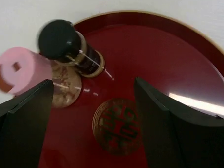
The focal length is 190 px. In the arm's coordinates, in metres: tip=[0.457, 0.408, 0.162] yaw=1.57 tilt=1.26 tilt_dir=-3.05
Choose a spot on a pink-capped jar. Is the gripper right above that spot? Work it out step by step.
Pink-capped jar: at (20, 71)
Going straight down, the gripper lands at: (120, 103)
Offset right in the picture ~ -0.073 m
Offset up in the picture ~ 0.018 m
Picture right, in the arm's axes = (cos(yaw), sin(yaw)) = (cos(1.57), sin(1.57)) = (0.001, 1.000)
Picture up, in the arm's axes = (-sin(yaw), cos(yaw)) = (-1.000, 0.001)
Move = offset right * picture right + offset up * picture up = -0.073 * (0.001, 1.000) + 0.018 * (-1.000, 0.001) = (-0.018, -0.073) m
Goal = tip + move = (0.457, 0.408) + (-0.018, -0.073) = (0.439, 0.335) m
Length of the move = sqrt((-0.018)**2 + (-0.073)**2) = 0.075 m
Lined up (within 0.02 m)? 0.075 >= 0.02, so no
